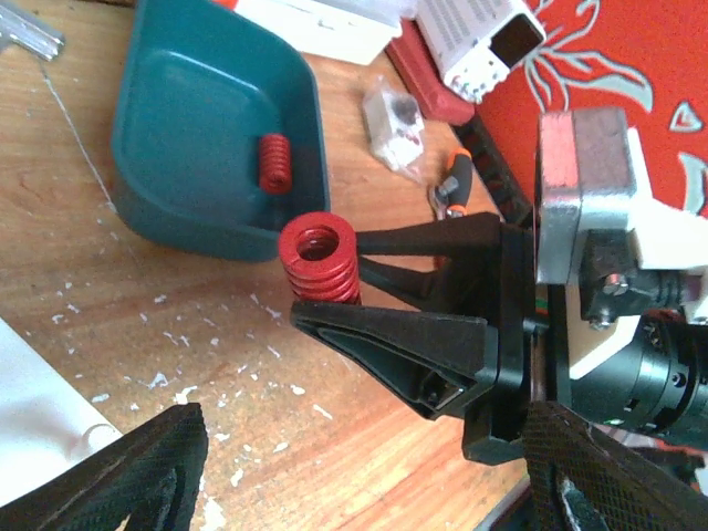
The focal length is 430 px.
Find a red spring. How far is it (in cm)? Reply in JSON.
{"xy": [318, 242], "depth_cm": 17.3}
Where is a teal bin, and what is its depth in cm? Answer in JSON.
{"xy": [212, 83], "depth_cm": 43.2}
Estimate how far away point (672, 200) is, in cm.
59.6
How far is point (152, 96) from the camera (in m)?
0.381
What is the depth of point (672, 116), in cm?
58.0
